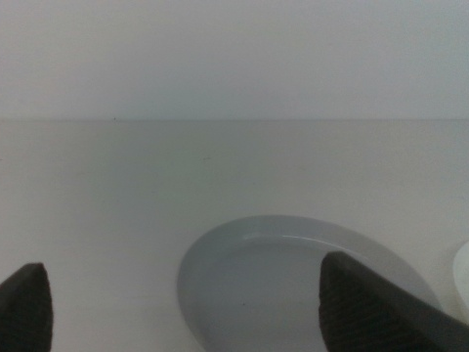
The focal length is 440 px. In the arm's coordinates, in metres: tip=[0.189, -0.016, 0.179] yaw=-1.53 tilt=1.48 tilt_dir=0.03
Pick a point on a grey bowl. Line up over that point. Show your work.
Grey bowl: at (291, 279)
Spot straight below the gripper: below the picture
Error right in the picture ≈ 0.096 m
Error up in the picture ≈ 0.182 m
Picture right, in the arm's axes = (cos(yaw), sin(yaw)) = (cos(-1.53), sin(-1.53)) = (0.041, -0.999)
Picture up, in the arm's axes = (-sin(yaw), cos(yaw)) = (0.999, 0.041)
Move = error right × picture right + error up × picture up = 0.096 × (0.041, -0.999) + 0.182 × (0.999, 0.041) = (0.186, -0.088) m
Goal = tip + move = (0.189, -0.016) + (0.186, -0.088) = (0.375, -0.104) m
Length of the move = √(0.186² + (-0.088)²) = 0.206 m
Lined up already (within 0.02 m)? 0.206 ≥ 0.02, so no
